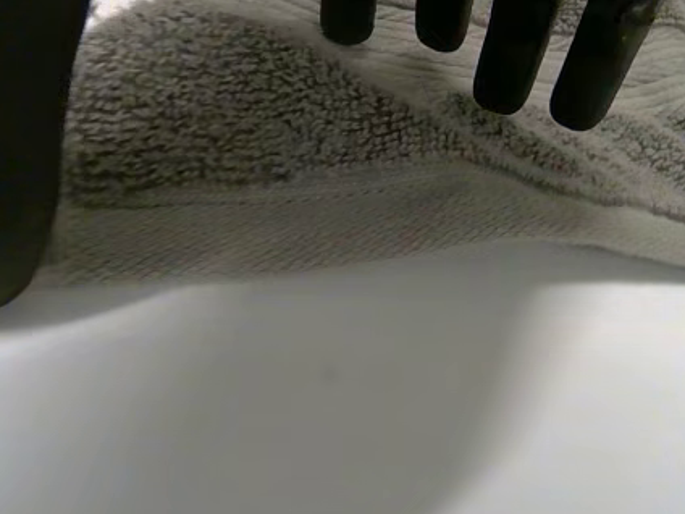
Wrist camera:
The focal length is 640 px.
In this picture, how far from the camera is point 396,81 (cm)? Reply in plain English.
It's 14.6cm away.

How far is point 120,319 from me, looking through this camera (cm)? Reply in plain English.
Roughly 9.4cm from the viewpoint.

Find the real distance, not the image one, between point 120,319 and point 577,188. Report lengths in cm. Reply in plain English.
About 11.2cm.

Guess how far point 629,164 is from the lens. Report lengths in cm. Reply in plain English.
Estimated at 17.8cm.

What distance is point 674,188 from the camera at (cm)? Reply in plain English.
Its depth is about 18.0cm.

